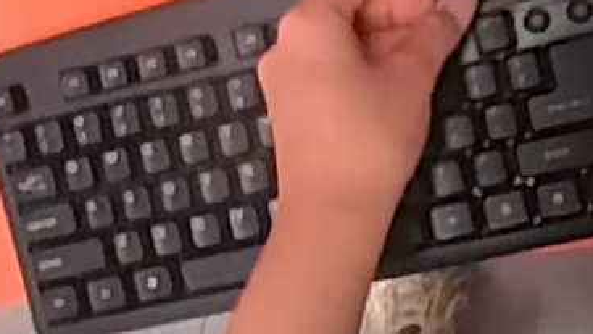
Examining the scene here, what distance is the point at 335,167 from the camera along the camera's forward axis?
0.398 metres

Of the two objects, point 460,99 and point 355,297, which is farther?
point 460,99

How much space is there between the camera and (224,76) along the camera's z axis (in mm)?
528

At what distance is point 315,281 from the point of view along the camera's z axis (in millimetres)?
380

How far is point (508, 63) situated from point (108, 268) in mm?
210

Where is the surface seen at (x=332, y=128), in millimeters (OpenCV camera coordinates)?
(13, -14, 406)

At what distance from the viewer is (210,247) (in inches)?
21.14

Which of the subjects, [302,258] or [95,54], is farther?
[95,54]

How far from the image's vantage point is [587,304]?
4.151 feet

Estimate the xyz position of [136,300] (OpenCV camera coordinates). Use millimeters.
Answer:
(-74, 62, 554)

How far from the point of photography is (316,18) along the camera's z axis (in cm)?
43.2

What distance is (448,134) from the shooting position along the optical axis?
0.496 metres

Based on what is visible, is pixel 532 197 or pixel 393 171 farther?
pixel 532 197

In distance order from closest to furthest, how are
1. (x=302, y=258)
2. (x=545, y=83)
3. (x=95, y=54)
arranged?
(x=302, y=258) → (x=545, y=83) → (x=95, y=54)

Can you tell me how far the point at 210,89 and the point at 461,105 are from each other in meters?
0.116

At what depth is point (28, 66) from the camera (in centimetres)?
55.3

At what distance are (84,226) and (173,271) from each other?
0.047 meters

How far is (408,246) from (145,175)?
0.410 ft

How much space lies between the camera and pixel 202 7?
53.1 centimetres

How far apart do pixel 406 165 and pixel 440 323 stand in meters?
0.833

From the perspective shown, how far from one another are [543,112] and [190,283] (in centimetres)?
17.8

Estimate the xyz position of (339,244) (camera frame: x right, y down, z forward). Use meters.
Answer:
(0.014, 0.026, 0.388)

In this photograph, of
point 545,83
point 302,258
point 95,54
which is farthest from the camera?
point 95,54
